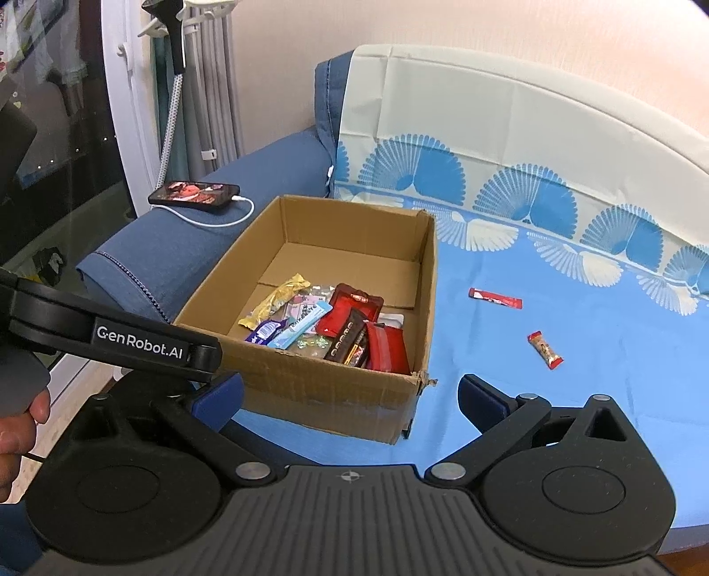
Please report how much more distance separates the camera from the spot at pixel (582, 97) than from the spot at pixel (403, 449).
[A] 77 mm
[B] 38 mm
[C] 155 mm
[C]
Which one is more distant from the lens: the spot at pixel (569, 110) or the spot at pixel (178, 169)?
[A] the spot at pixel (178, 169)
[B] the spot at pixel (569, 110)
[A]
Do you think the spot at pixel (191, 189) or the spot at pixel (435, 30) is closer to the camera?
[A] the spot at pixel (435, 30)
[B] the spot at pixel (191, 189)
[B]
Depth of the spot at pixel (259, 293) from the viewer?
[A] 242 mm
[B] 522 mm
[B]
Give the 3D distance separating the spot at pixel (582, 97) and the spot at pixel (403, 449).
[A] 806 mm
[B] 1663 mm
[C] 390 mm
[A]
